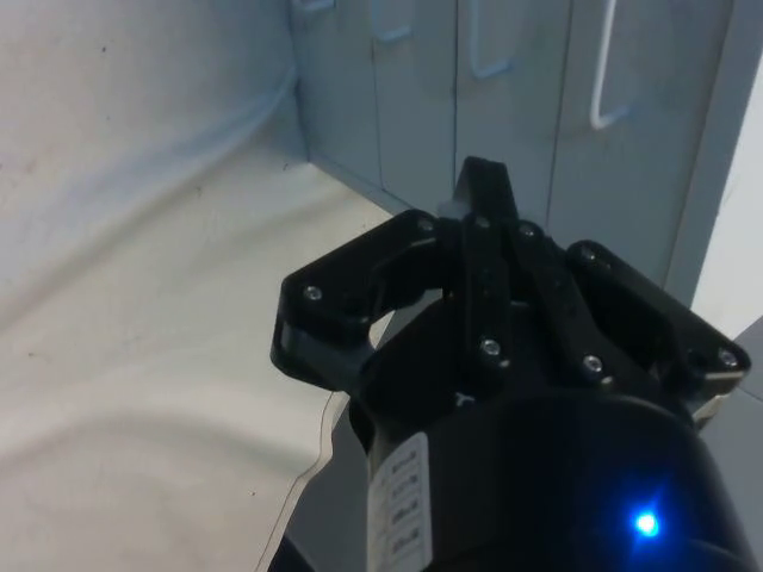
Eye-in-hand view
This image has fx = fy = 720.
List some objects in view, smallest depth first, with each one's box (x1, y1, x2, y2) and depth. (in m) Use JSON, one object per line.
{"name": "gray drawer cabinet", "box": [550, 0, 733, 284], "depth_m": 0.310}
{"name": "gray drawer cabinet", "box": [455, 0, 571, 225], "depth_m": 0.364}
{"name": "gray drawer cabinet", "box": [291, 0, 380, 186], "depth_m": 0.487}

